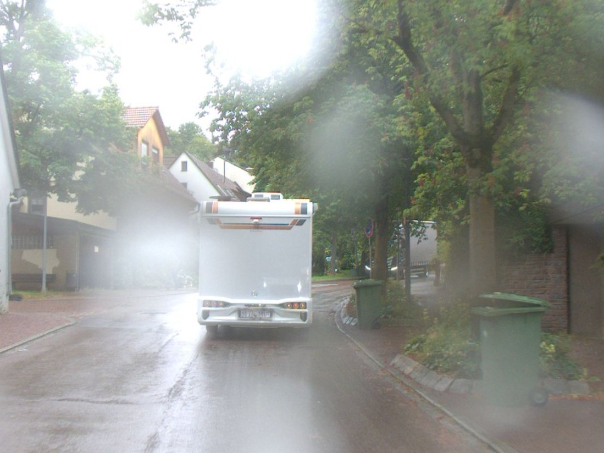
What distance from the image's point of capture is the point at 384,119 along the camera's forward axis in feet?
67.9

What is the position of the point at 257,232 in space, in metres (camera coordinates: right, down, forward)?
(-0.85, 0.11, 16.92)

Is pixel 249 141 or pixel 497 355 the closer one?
pixel 497 355

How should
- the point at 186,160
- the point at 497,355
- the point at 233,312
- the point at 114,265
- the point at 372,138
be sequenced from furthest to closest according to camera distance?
the point at 186,160 → the point at 114,265 → the point at 372,138 → the point at 233,312 → the point at 497,355

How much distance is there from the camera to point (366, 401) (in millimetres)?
9881

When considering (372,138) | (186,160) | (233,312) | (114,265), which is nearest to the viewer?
(233,312)

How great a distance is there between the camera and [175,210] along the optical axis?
51.7 m

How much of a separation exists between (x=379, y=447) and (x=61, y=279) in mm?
32280

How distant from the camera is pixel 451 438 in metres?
7.82

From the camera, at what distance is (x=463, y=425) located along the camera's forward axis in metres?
8.49

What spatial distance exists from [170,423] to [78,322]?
43.1 feet

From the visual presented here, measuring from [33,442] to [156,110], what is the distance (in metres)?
41.3

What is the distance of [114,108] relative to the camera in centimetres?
3377

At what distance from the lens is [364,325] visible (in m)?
20.3

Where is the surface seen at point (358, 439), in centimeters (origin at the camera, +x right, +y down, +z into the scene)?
(49, 177, 771)

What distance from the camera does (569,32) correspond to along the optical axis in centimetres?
1054

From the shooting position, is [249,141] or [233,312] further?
[249,141]

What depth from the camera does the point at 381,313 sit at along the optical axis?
798 inches

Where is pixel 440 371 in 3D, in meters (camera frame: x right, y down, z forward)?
(1.72, 1.71, 11.04)

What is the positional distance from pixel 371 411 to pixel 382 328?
1097 centimetres

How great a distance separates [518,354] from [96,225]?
32.4 metres

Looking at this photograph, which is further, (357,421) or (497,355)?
(497,355)

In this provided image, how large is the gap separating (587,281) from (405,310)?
4304 millimetres
